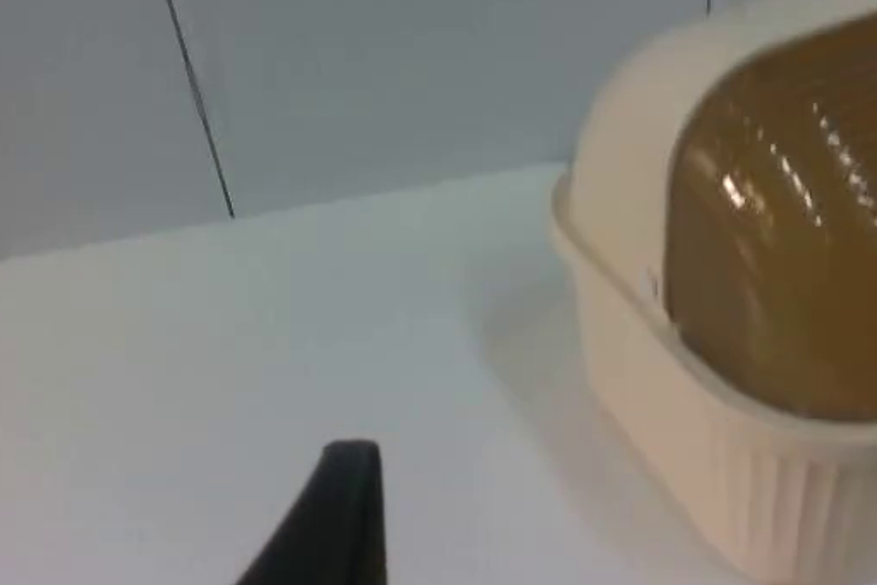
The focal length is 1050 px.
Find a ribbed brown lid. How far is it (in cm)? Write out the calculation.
Location: (805, 275)
Endpoints: (806, 38), (806, 414)
Apparent span = 414 − 38 = 376 px
Real span ≈ 16.1 cm
Depth = focal length × real span ÷ apparent span = 1050 × 16.1 ÷ 376 = 45.0 cm
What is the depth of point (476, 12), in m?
0.792
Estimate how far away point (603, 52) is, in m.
0.826
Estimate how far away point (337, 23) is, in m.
0.780
